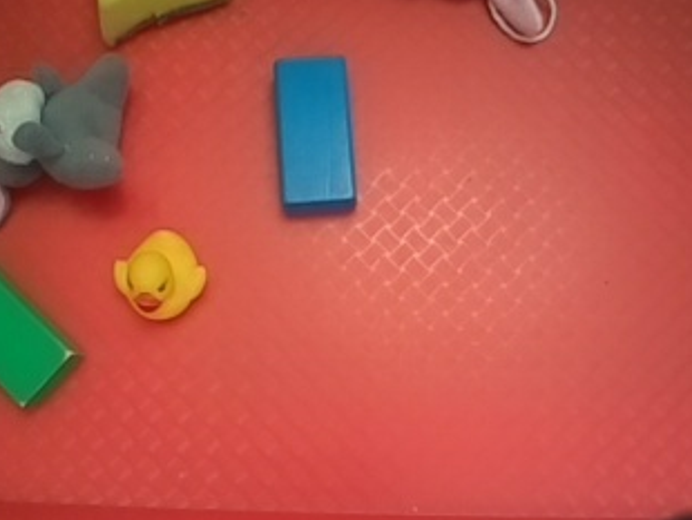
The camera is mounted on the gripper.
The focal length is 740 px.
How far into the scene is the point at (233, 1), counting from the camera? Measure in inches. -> 12.4 in
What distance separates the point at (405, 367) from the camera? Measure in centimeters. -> 28.5 cm
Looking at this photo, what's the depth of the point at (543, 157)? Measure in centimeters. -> 30.0 cm
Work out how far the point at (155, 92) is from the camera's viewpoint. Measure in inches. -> 12.2 in
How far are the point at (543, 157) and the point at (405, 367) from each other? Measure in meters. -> 0.102 m
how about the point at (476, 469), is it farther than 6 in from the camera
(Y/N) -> Y
